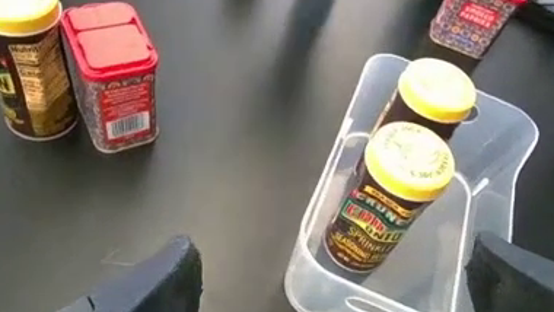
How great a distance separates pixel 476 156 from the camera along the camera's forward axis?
1.282 ft

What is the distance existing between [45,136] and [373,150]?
0.24m

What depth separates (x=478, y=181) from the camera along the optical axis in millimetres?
397

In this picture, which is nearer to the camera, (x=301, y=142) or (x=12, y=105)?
(x=12, y=105)

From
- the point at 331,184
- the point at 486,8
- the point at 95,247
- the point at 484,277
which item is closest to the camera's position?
the point at 484,277

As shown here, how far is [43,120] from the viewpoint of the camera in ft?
1.09

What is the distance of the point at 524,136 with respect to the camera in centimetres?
35.1

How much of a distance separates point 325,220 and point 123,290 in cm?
28.9

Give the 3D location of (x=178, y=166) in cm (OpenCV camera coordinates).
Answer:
(-7.5, 0.9, 36.1)

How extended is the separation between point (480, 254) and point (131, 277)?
0.228ft

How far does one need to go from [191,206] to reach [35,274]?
108mm

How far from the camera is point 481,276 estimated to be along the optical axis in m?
0.10

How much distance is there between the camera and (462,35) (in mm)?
515

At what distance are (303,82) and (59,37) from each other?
0.22 metres

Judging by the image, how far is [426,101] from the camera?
29.4 cm

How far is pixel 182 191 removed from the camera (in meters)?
0.35

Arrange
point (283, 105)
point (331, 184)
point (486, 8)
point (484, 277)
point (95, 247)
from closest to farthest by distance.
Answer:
point (484, 277), point (95, 247), point (331, 184), point (283, 105), point (486, 8)

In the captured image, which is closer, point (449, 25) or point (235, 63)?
point (235, 63)

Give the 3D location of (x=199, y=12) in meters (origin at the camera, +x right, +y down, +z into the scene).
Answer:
(-0.077, -0.142, 0.478)

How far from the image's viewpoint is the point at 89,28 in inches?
12.21

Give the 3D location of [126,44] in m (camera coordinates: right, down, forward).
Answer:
(-0.097, -0.071, 0.308)

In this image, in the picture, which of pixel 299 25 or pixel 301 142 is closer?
pixel 301 142

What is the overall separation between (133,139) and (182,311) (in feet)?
0.93
